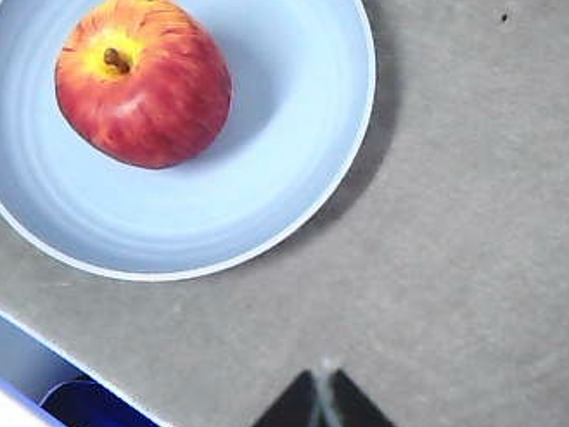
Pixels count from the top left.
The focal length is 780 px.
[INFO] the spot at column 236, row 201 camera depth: 0.37 metres
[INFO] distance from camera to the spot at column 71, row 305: 0.37 metres
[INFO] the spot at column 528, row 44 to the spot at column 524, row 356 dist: 0.15 metres
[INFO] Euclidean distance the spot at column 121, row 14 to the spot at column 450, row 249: 0.18 metres
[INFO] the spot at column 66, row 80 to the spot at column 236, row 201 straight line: 0.09 metres
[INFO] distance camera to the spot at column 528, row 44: 0.38 metres
